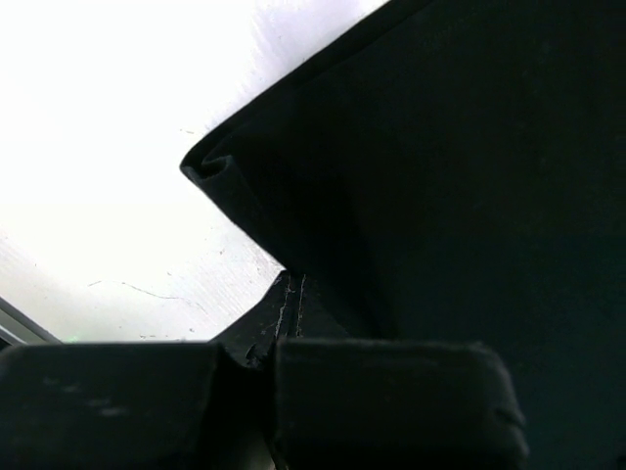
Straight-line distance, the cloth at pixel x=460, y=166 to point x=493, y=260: 6.3 centimetres.
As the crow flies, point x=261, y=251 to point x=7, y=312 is 18.4 centimetres.
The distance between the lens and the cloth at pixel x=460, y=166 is 19.5 centimetres.
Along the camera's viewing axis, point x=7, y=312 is 25.7 centimetres out.
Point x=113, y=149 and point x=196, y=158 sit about 4.3 centimetres from each other.
